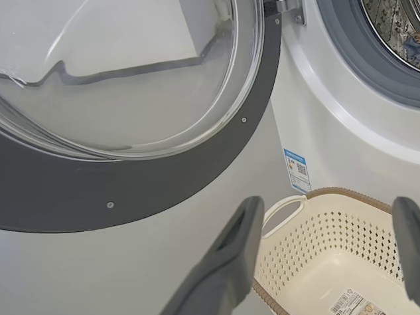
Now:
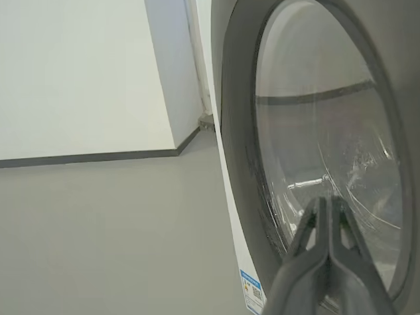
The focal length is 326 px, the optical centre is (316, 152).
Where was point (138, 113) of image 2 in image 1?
[156, 24]
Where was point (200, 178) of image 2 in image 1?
hidden
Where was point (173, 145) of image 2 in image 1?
[195, 53]
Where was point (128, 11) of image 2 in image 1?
out of view
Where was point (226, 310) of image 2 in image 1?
[273, 189]
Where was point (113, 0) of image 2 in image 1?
out of view
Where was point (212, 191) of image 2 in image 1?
hidden
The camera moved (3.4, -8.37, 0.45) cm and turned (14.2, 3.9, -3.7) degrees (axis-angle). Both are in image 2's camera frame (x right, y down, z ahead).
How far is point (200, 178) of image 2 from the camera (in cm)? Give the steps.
In image 1: hidden, so can't triangulate
Depth ~ 139.5 cm
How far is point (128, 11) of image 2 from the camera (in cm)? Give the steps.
In image 1: out of view, so can't triangulate
Depth ~ 142.3 cm
